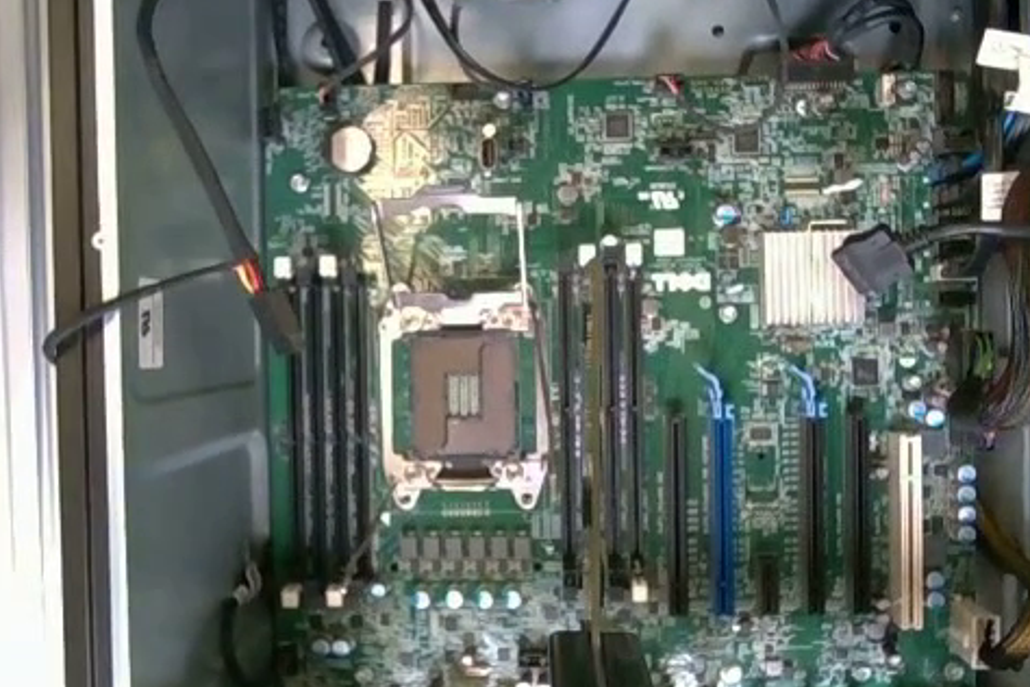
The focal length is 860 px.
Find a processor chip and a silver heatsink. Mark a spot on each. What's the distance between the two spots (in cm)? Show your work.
Processor chip: at (461, 370), depth ≈ 39.8 cm
Silver heatsink: at (805, 290), depth ≈ 38.2 cm
Gap across the image ≈ 15.9 cm
Depth gap = 39.8 - 38.2 = 1.6 cm
Straight-line distance = √(gap across the image² + depth gap²) = √(15.9² + 1.6²) = 16.0 cm
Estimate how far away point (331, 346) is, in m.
0.40
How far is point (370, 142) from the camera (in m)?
0.39
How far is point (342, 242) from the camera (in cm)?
40.0
